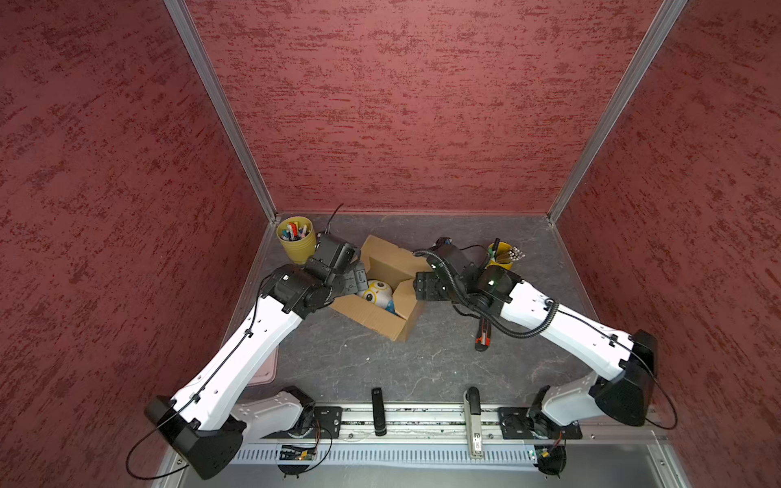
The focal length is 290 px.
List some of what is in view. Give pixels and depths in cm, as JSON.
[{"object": "grey black clamp handle", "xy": [472, 403], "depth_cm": 74.2}]
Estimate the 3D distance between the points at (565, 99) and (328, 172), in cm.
81.6
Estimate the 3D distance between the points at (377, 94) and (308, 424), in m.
0.894
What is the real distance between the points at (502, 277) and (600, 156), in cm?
76.8
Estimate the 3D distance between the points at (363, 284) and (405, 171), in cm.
57.4
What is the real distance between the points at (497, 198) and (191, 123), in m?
1.051
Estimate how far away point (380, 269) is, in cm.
88.5
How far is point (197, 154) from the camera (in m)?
0.814
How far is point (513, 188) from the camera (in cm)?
116.1
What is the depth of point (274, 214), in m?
1.250
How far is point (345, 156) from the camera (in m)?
1.048
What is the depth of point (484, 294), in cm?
50.8
